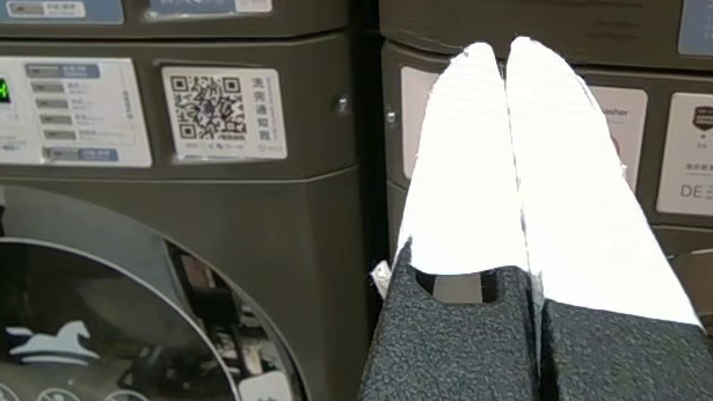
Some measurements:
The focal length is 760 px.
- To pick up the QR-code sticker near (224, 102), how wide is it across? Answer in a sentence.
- To fit around the QR-code sticker near (224, 102), the fingers should spread 97 mm.
